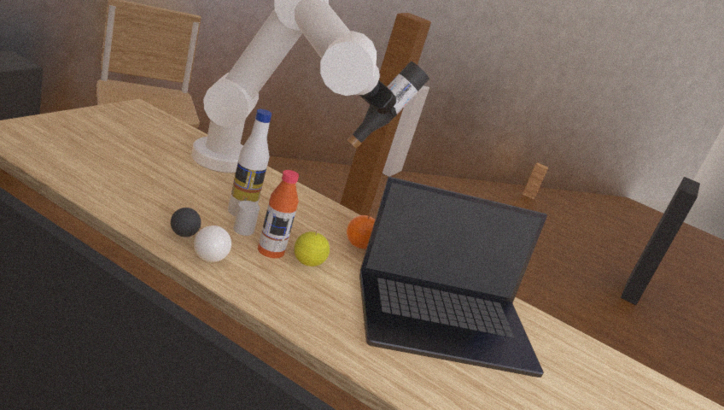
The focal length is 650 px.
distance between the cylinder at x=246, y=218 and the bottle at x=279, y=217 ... 0.1 meters
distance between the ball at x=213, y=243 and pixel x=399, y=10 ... 3.0 meters
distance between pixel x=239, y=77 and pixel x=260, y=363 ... 0.9 meters
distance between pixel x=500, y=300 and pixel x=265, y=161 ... 0.6 meters
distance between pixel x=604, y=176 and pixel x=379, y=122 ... 4.1 meters
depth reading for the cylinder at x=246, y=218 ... 1.3 meters
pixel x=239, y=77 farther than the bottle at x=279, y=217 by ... 0.2 meters
